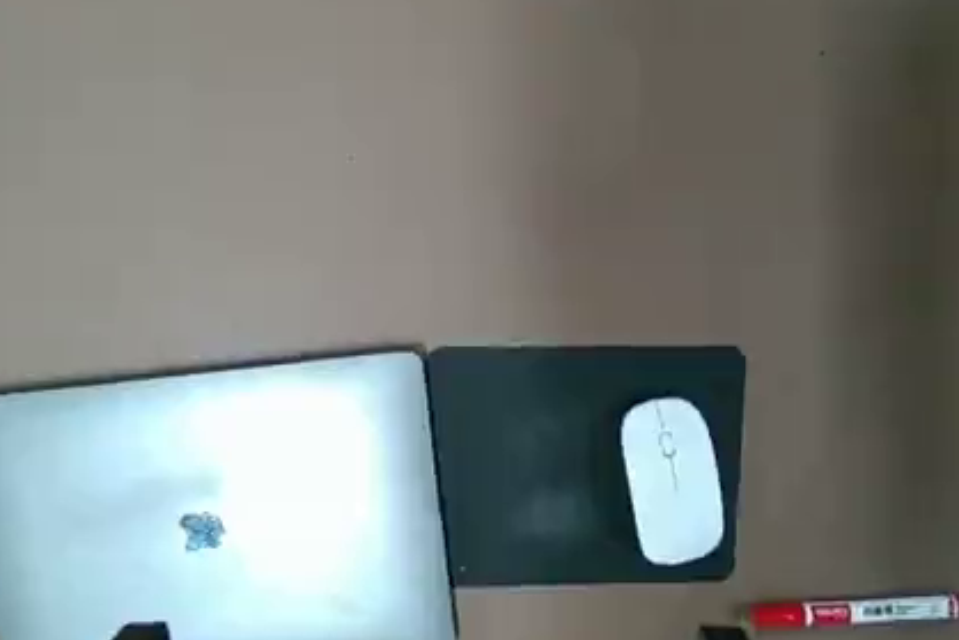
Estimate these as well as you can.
Query: In terms of real-world dimensions, which object is larger, the laptop or the mouse?
Result: laptop
Query: The mouse is where the laptop has to end up. Which way does it move, left or right?
Result: right
